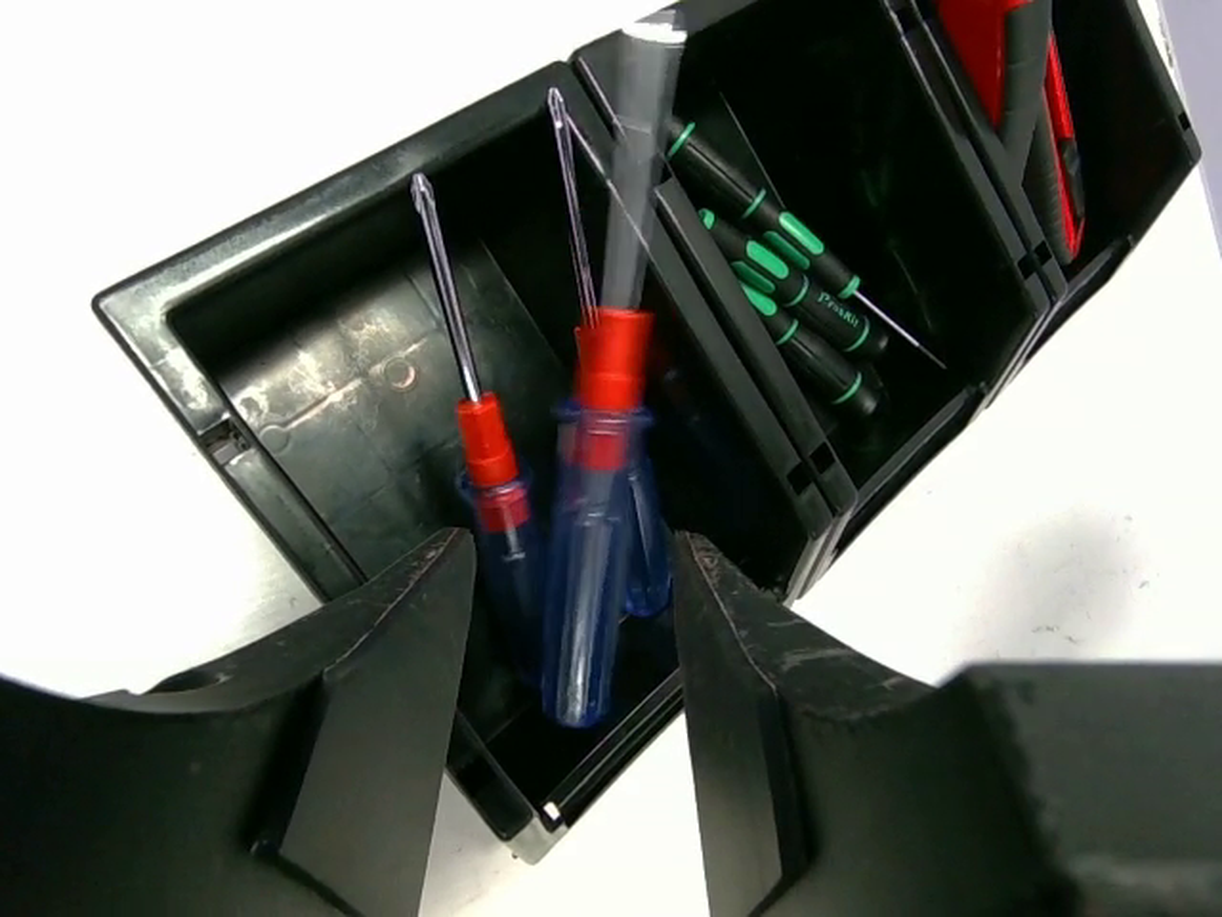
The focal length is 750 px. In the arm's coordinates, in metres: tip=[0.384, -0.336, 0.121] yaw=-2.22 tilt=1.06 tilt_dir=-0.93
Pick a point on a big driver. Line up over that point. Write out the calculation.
Big driver: at (589, 575)
Where the gripper would land: (438, 549)
Error right in the picture ≈ 0.028 m
Error up in the picture ≈ -0.007 m
Picture right, in the arm's axes = (cos(yaw), sin(yaw)) = (cos(-2.22), sin(-2.22)) = (-0.605, -0.797)
Picture up, in the arm's axes = (-sin(yaw), cos(yaw)) = (0.797, -0.605)
Move = error right × picture right + error up × picture up = 0.028 × (-0.605, -0.797) + (-0.007) × (0.797, -0.605) = (-0.023, -0.018) m
Target = tip + move = (0.384, -0.336) + (-0.023, -0.018) = (0.361, -0.354) m
Distance to move = √((-0.023)² + (-0.018)²) = 0.029 m
Lined up already (within 0.02 m)? 0.029 ≥ 0.02, so no
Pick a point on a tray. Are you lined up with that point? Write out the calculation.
Tray: at (174, 316)
Where the gripper would land: (438, 549)
Error right in the picture ≈ -0.072 m
Error up in the picture ≈ 0.044 m
Picture right, in the arm's axes = (cos(yaw), sin(yaw)) = (cos(-2.22), sin(-2.22)) = (-0.605, -0.797)
Picture up, in the arm's axes = (-sin(yaw), cos(yaw)) = (0.797, -0.605)
Move = error right × picture right + error up × picture up = -0.072 × (-0.605, -0.797) + 0.044 × (0.797, -0.605) = (0.079, 0.031) m
Target = tip + move = (0.384, -0.336) + (0.079, 0.031) = (0.463, -0.305) m
Distance to move = √(0.079² + 0.031²) = 0.085 m
Lined up (within 0.02 m)? 0.085 ≥ 0.02, so no
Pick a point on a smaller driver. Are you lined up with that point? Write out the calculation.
Smaller driver: at (487, 480)
Where the gripper would land: (438, 549)
Error right in the picture ≈ 0.001 m
Error up in the picture ≈ 0.018 m
Picture right, in the arm's axes = (cos(yaw), sin(yaw)) = (cos(-2.22), sin(-2.22)) = (-0.605, -0.797)
Picture up, in the arm's axes = (-sin(yaw), cos(yaw)) = (0.797, -0.605)
Move = error right × picture right + error up × picture up = 0.001 × (-0.605, -0.797) + 0.018 × (0.797, -0.605) = (0.014, -0.012) m
Target = tip + move = (0.384, -0.336) + (0.014, -0.012) = (0.398, -0.348) m
Distance to move = √(0.014² + (-0.012)²) = 0.018 m
Lined up (within 0.02 m)? 0.018 < 0.02, so yes
